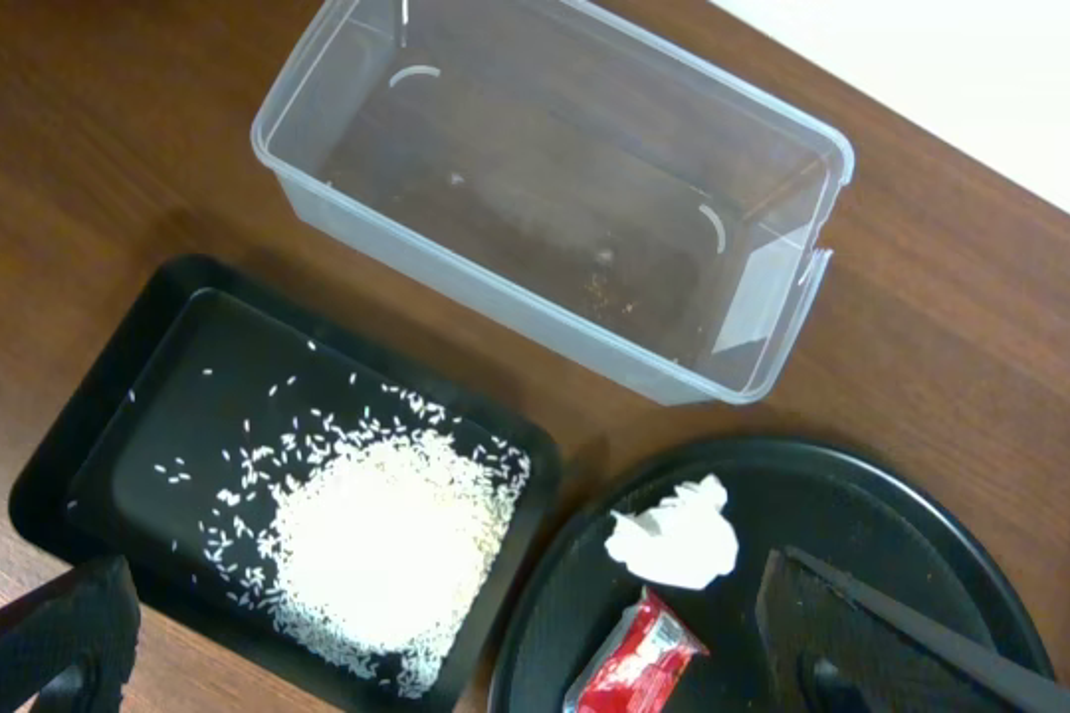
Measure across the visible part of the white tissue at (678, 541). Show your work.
Physical size ≈ 6.5 cm
Endpoints: (625, 563), (728, 522)
Size in the image = √((728 − 625)² + (563 − 522)²) = 111 px
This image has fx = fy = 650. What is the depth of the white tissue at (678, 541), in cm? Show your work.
Distance from the camera = focal length × physical size / size in the image = 650 × 6.5 / 111 = 38.1 cm
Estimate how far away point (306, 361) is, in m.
0.418
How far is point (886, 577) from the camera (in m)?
0.426
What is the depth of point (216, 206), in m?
0.437
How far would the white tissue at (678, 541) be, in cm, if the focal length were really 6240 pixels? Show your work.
Distance from the camera = focal length × physical size / size in the image = 6240 × 6.5 / 111 = 365.4 cm
